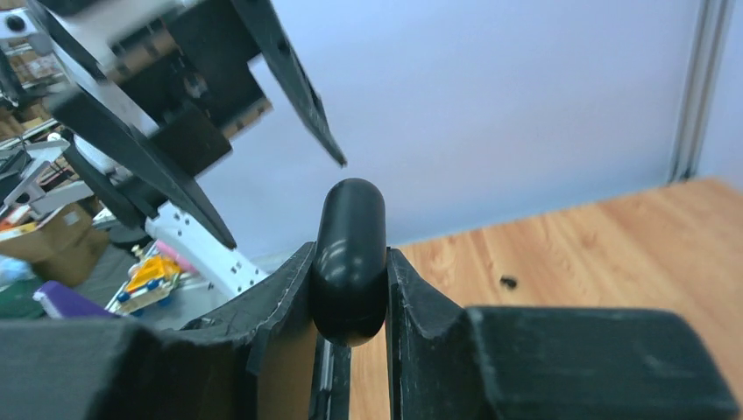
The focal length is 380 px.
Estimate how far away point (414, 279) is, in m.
0.10
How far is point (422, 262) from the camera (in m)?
0.73
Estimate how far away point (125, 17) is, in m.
0.21
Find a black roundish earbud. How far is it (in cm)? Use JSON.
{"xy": [349, 262], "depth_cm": 11.0}
